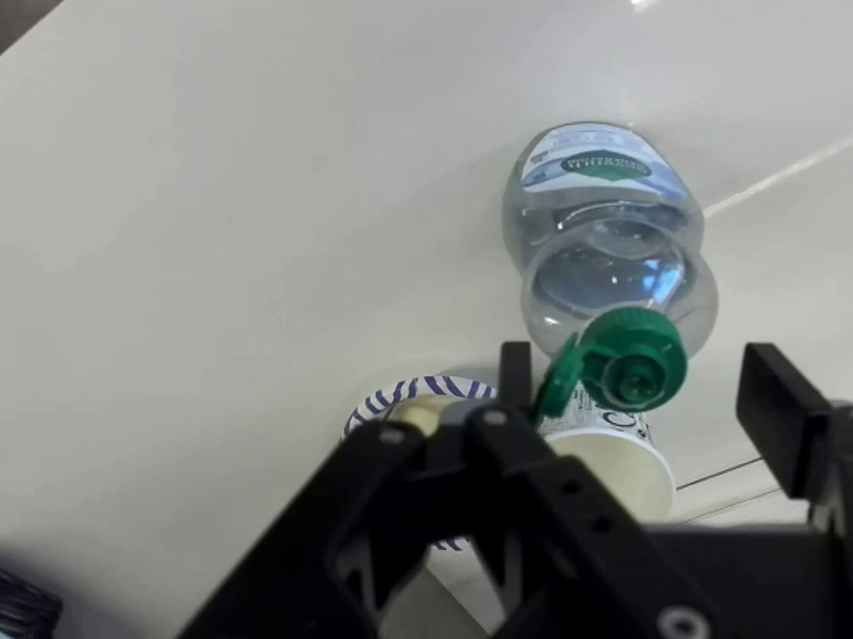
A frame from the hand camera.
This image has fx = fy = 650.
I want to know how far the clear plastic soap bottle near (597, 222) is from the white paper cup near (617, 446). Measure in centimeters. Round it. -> Approx. 14 cm
